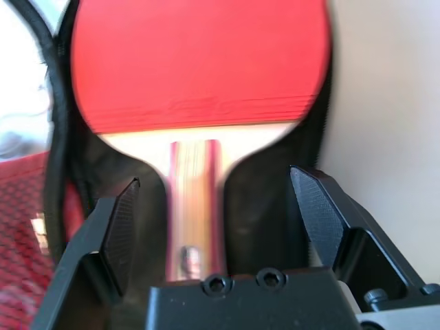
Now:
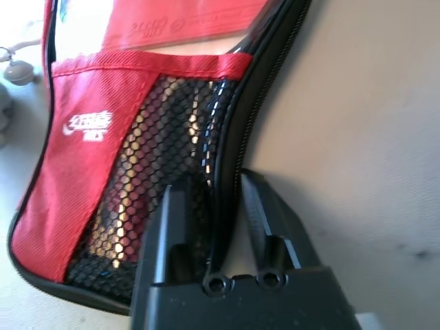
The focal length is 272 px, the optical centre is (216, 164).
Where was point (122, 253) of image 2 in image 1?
out of view
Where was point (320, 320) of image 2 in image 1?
on the gripper
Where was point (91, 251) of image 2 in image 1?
out of view
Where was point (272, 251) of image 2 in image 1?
on the gripper
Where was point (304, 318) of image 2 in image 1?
on the gripper
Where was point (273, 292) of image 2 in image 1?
on the gripper
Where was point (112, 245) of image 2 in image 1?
out of view
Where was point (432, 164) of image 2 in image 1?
out of view
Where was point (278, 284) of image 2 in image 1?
on the gripper
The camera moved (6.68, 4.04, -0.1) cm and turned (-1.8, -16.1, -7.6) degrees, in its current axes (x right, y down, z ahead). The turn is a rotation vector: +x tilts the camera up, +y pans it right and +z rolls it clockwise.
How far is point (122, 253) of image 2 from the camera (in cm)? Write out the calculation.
Match in image 1: out of view, so can't triangulate
Estimated depth ≈ 12.7 cm
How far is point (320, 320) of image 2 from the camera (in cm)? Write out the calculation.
Match in image 1: it moves with the camera, so can't triangulate
Estimated depth ≈ 5.6 cm
